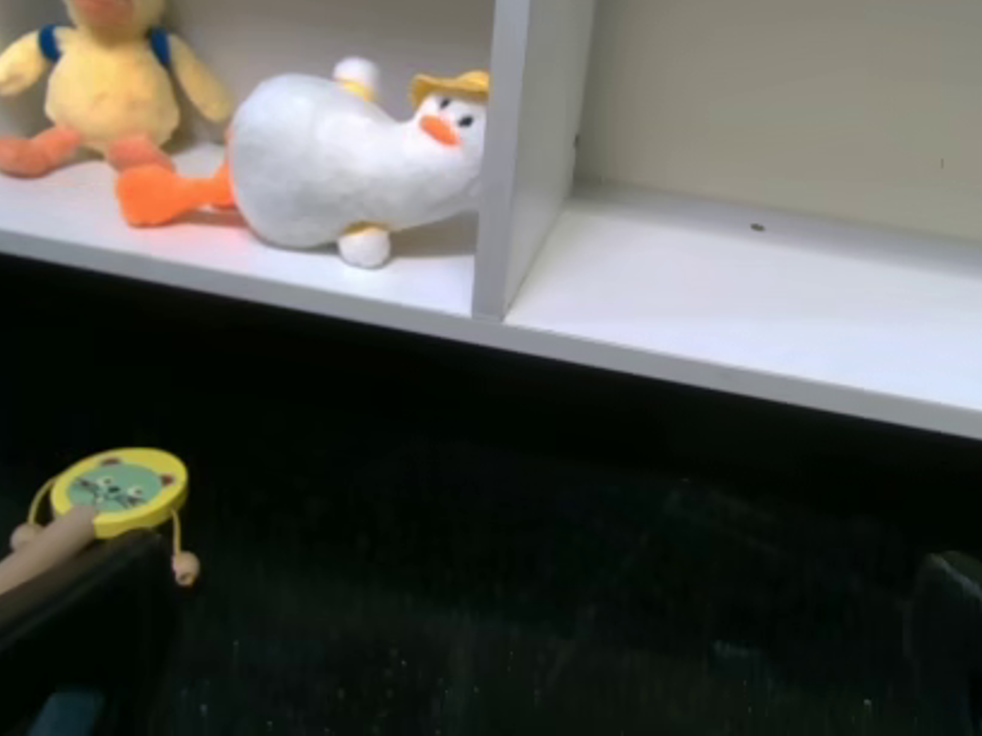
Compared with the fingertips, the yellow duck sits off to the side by 259 millimetres to the left.
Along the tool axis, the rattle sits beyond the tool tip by 151 millimetres.
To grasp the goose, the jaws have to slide left.
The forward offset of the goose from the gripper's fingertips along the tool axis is 249 millimetres.
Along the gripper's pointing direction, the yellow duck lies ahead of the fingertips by 366 millimetres.
